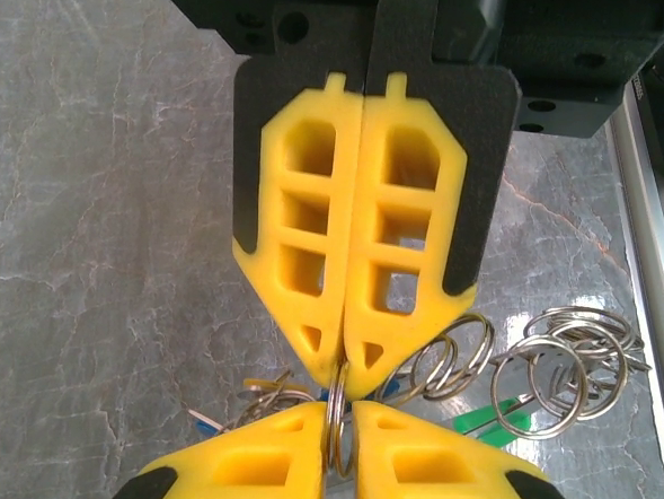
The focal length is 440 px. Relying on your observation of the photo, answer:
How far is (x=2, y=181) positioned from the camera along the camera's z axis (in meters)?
0.296

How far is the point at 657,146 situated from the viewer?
31.8 cm

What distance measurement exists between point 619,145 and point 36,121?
42.9 centimetres

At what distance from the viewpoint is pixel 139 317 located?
0.821ft

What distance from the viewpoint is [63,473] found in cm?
20.9

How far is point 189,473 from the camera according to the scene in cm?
6.3

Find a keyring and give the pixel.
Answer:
(549, 376)

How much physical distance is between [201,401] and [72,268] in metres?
0.117

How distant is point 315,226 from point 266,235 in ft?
0.046

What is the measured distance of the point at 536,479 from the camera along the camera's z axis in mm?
61

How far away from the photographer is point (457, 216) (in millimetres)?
79

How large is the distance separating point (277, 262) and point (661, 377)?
0.831 ft

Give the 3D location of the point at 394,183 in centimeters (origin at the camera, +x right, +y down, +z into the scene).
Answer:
(1.3, -1.3, 9.0)

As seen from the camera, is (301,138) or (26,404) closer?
(301,138)

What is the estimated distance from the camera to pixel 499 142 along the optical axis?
0.075 meters

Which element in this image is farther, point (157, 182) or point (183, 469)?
point (157, 182)

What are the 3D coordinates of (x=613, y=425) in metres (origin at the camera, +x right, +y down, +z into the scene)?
(0.147, 0.091, 0.226)
